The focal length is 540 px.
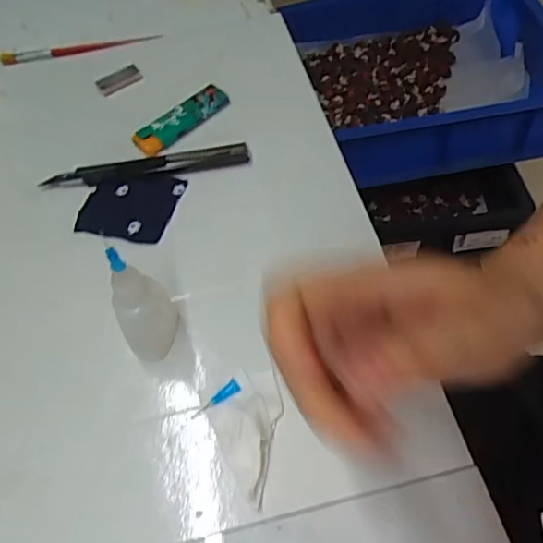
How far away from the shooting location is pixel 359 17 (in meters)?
1.082

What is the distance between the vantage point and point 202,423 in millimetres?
286

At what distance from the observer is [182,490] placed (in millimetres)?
272

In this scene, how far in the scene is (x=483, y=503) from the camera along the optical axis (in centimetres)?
26.0

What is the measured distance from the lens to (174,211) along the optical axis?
0.364 meters

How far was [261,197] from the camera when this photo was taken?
14.72 inches

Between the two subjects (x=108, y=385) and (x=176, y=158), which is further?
(x=176, y=158)

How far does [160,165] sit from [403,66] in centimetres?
80.7

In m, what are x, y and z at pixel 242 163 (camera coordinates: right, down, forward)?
(-0.021, -0.076, 0.382)

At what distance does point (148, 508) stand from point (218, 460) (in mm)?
42

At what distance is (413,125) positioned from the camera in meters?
0.794

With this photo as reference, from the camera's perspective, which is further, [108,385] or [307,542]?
[108,385]

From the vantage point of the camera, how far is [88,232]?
0.357 m

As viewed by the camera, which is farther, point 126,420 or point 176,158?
point 176,158

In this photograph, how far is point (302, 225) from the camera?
0.360m

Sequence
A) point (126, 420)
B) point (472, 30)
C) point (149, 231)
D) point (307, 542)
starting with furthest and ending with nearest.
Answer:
1. point (472, 30)
2. point (149, 231)
3. point (126, 420)
4. point (307, 542)

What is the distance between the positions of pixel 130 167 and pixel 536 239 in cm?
26.3

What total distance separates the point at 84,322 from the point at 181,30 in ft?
0.925

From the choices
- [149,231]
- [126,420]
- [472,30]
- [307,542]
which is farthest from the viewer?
[472,30]

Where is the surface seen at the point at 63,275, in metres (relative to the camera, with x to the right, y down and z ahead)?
(-0.132, 0.003, 0.339)

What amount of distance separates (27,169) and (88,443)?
27.9 centimetres

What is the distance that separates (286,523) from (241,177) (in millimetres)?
224

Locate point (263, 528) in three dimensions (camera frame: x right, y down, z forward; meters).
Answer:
(-0.004, 0.125, 0.261)
